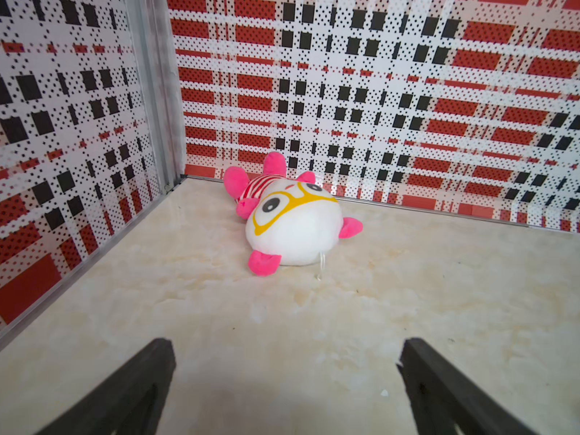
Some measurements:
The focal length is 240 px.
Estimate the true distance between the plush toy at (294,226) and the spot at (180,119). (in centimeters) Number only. 36.8
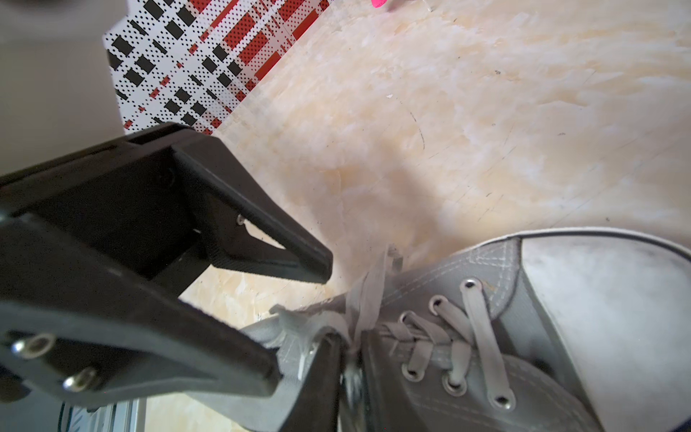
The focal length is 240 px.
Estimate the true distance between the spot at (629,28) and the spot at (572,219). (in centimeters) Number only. 14.0
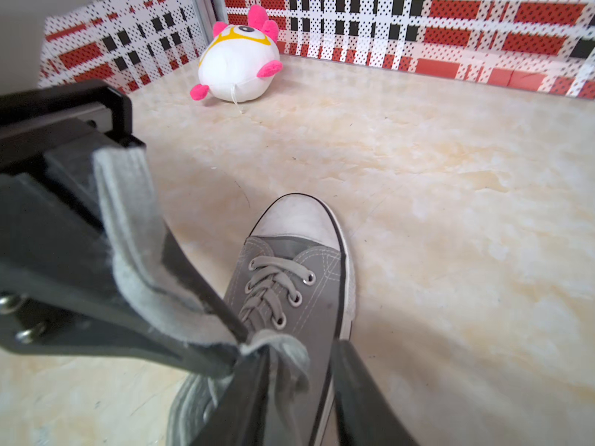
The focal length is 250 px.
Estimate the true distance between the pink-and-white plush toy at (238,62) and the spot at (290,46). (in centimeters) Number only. 28.1
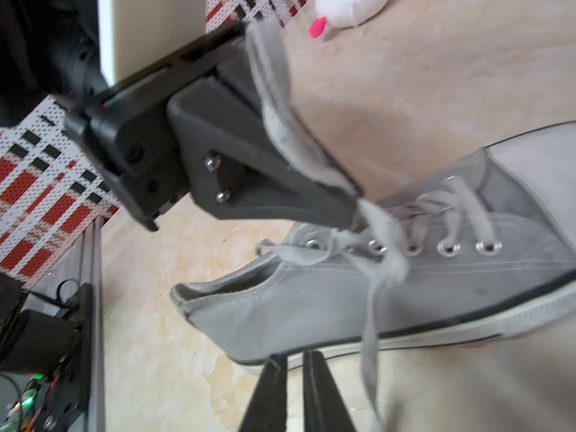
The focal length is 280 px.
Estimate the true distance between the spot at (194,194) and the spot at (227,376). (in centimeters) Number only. 14.5
